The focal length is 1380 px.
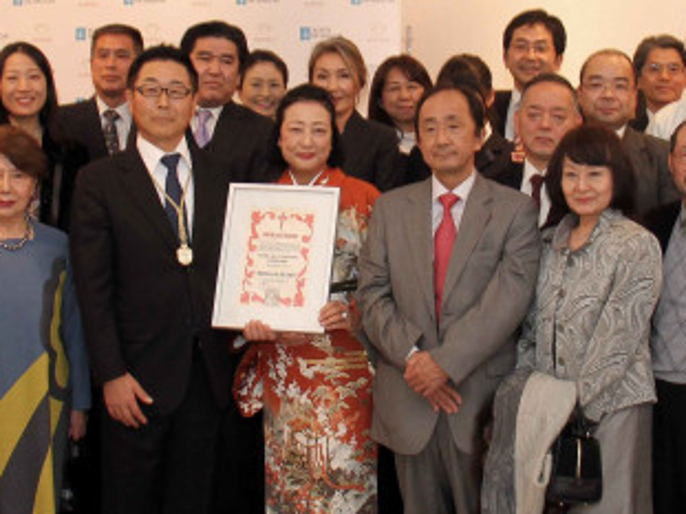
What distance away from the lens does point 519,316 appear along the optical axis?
4.16 meters

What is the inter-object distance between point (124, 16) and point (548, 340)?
15.2ft

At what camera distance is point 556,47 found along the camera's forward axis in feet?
19.4

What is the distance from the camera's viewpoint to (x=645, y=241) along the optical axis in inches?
161

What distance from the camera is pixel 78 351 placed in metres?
4.34

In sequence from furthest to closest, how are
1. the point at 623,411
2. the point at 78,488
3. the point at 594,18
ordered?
the point at 594,18, the point at 78,488, the point at 623,411

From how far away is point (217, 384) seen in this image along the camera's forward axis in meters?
4.30

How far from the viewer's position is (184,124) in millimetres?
4349

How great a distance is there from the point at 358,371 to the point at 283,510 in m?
0.50

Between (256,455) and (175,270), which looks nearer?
(175,270)

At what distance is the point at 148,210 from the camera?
4252mm

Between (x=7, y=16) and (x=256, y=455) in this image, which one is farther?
(x=7, y=16)

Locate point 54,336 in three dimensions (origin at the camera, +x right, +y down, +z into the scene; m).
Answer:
(-0.90, 0.25, 4.27)

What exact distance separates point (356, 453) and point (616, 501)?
0.79 metres

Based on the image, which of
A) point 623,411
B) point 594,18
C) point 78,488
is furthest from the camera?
point 594,18

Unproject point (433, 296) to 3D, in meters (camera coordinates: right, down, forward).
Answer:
(0.27, 0.12, 4.21)

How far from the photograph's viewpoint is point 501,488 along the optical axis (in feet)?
13.4

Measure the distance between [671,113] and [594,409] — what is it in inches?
71.8

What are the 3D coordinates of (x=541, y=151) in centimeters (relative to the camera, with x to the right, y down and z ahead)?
(66, -35, 469)

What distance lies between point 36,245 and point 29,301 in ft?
0.59

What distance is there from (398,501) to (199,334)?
1.49 m

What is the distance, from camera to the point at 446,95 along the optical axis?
427cm
